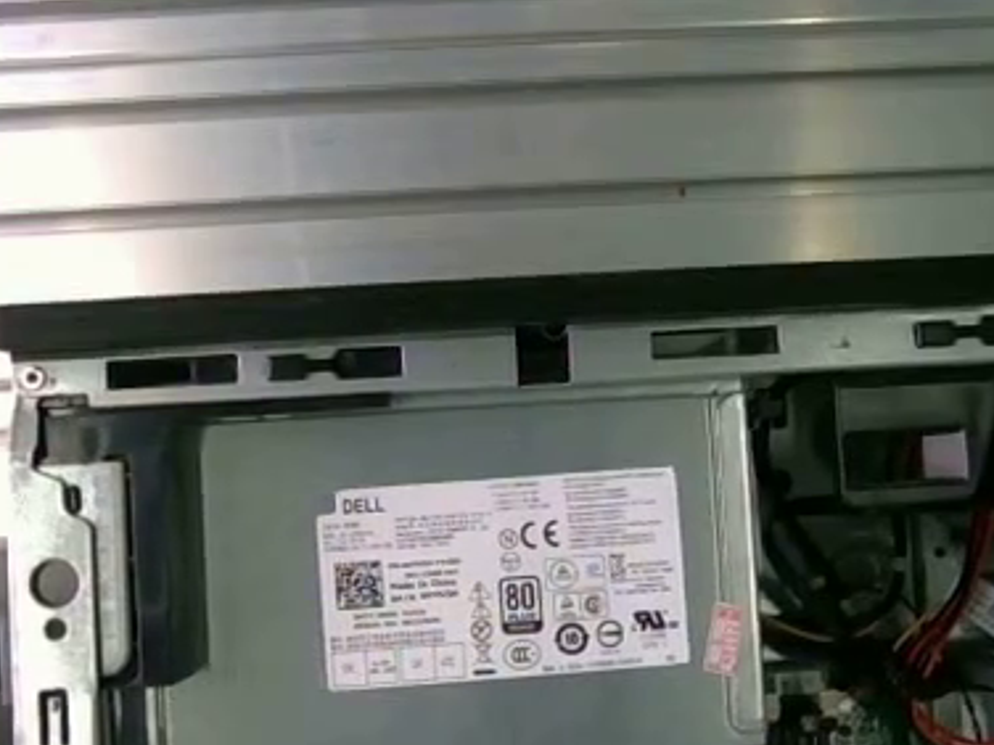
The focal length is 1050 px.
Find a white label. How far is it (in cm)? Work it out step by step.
Pixel: (500, 577)
Endpoints: (320, 591), (679, 567)
Apparent size = √((679 − 320)² + (591 − 567)²) = 360 px
Actual size ≈ 7.7 cm
Depth = focal length × actual size ÷ apparent size = 1050 × 7.7 ÷ 360 = 22.5 cm
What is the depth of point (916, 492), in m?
0.230
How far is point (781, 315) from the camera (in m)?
0.216
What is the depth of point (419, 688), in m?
0.222
